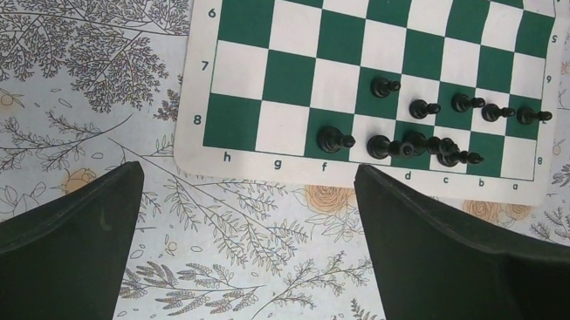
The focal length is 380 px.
Input: With a tolerance of 2 inches, is the gripper pointed at the black pawn at (334, 140)?
Output: no
Input: Forward distance along the approach axis, fingertips to the black pawn at (334, 140)? Answer in inches.
Output: 3.4 inches
Input: How far does the arm still need to advance before the fingertips are even with the chessboard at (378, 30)? Answer in inches.
Output: 6.4 inches
Input: From the wrist camera, does the chessboard show up left or right of the gripper?
Output: right
